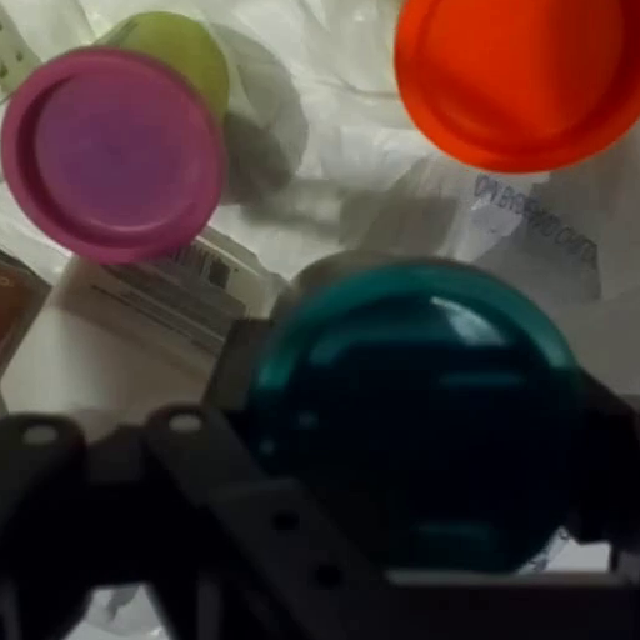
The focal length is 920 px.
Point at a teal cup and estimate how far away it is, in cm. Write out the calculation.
Pixel: (415, 320)
Edges: (299, 301), (564, 522)
Size in pixels = √((564 − 299)² + (522 − 301)²) = 345 px
Actual size ≈ 5.2 cm
Distance from the camera = focal length × actual size ÷ size in pixels = 920 × 5.2 ÷ 345 = 13.9 cm
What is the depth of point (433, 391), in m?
0.138
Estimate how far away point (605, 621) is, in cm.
9.0
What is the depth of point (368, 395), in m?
0.138
